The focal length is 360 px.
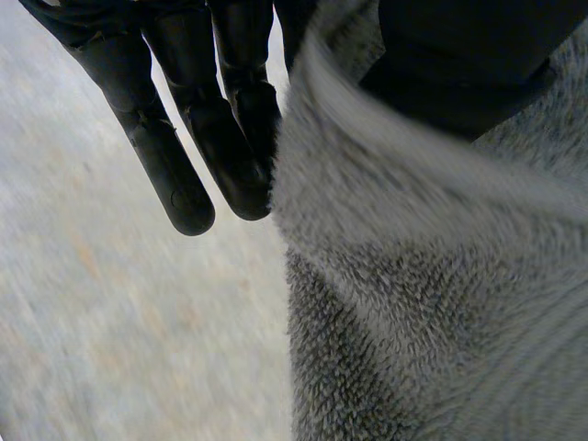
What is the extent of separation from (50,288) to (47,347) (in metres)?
0.097

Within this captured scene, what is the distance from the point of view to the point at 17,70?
2.287 feet

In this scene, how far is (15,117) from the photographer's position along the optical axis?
2.212 feet

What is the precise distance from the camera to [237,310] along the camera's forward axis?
0.641 m

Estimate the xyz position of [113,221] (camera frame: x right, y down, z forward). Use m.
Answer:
(-0.328, -0.003, 0.650)

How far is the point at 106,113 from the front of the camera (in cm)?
69.8

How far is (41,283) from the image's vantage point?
0.609 m

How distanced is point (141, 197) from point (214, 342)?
0.296 metres

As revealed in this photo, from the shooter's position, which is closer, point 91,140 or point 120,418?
point 120,418

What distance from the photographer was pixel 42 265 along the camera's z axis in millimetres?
616

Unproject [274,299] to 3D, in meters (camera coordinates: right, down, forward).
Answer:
(-0.037, 0.139, 0.656)

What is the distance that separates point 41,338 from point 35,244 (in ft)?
0.526

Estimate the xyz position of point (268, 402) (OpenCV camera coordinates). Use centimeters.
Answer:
(-4.5, 30.6, 61.3)

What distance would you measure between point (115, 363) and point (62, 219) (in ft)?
0.890

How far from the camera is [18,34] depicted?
715 mm

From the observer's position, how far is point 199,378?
1.989 feet

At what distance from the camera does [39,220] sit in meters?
0.634

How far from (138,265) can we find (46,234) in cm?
16.9

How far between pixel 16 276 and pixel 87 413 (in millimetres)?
260
